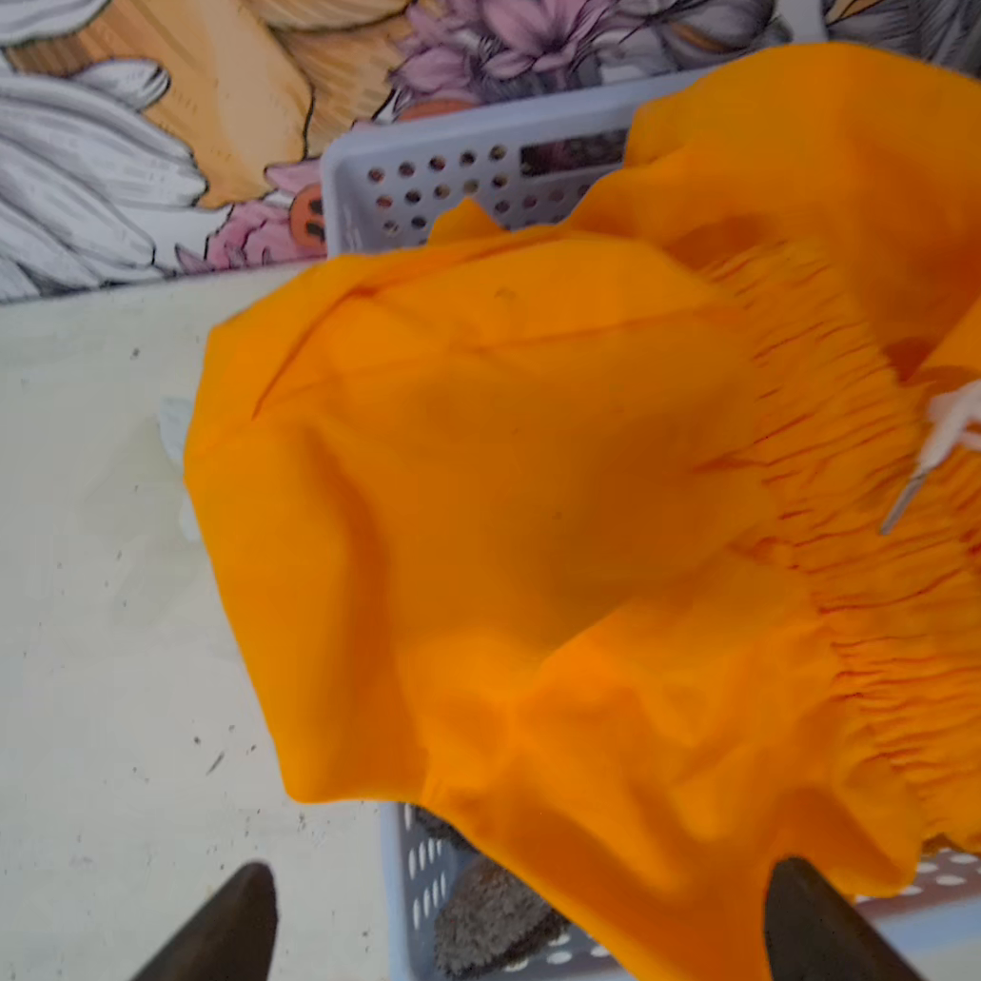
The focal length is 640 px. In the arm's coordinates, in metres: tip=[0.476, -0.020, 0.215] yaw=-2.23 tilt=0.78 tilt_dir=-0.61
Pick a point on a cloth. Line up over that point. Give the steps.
Cloth: at (550, 459)
Going straight down, the gripper lands at: (536, 816)
Offset right in the image ≈ 0.008 m
Offset up in the image ≈ 0.082 m
Image right, in the arm's axes = (cos(yaw), sin(yaw)) = (cos(-2.23), sin(-2.23)) = (-0.612, -0.790)
Image up, in the arm's axes = (-sin(yaw), cos(yaw)) = (0.790, -0.612)
Move = offset right · image right + offset up · image up = 0.008 · (-0.612, -0.790) + 0.082 · (0.790, -0.612) = (0.060, -0.057) m
New position = tip + move = (0.476, -0.020) + (0.060, -0.057) = (0.536, -0.077) m
Distance to move = √(0.060² + (-0.057)²) = 0.083 m
Lined up to begin with (within 0.02 m)? 0.083 ≥ 0.02, so no
